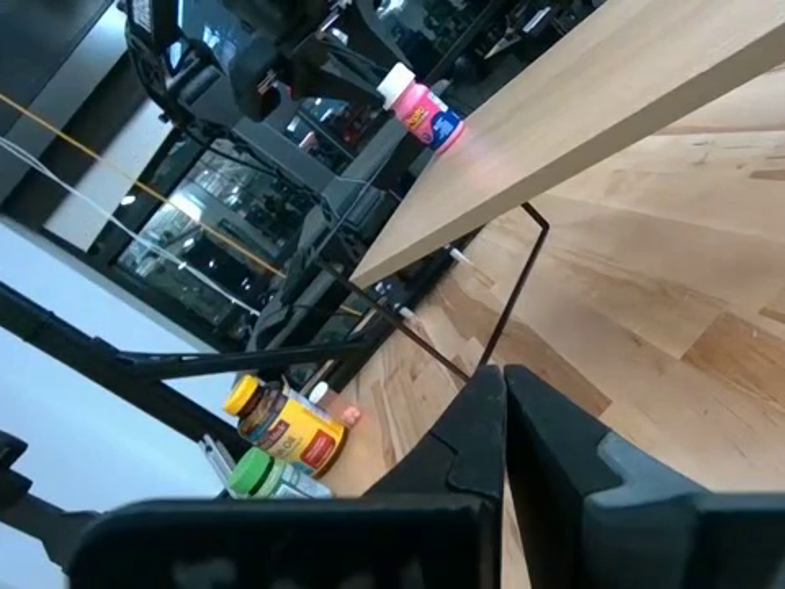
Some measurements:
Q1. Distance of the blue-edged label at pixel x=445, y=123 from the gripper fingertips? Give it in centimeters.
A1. 39.8cm

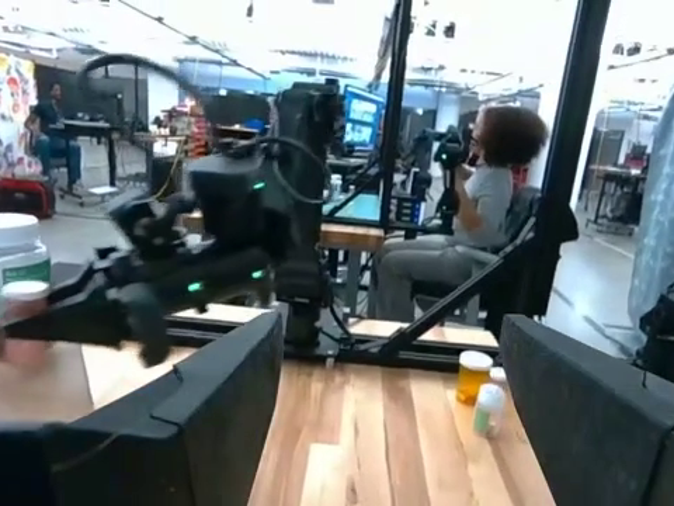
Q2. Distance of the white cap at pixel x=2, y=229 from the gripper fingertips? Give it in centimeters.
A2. 40.1cm

